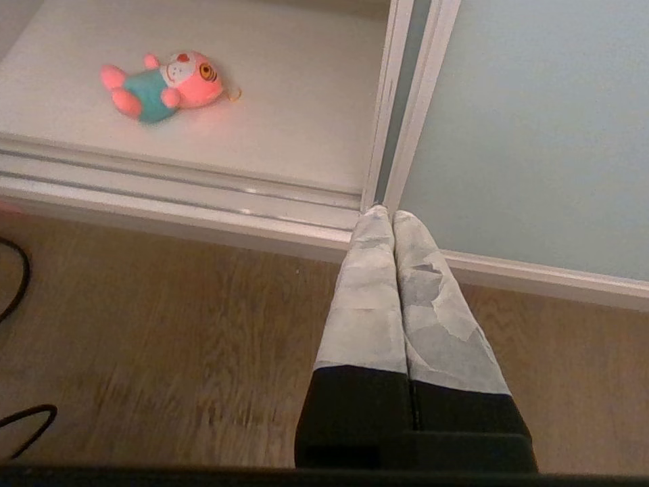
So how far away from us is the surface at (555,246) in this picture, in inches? Roughly 23.9 inches.
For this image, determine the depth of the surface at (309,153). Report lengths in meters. 0.751 meters.
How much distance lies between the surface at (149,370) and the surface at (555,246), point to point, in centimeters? About 62.5 centimeters apart.
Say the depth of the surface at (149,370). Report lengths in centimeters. The depth is 67.1 centimeters.
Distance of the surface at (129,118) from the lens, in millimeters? It's 776 millimeters away.
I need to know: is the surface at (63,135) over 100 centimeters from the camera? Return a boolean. false
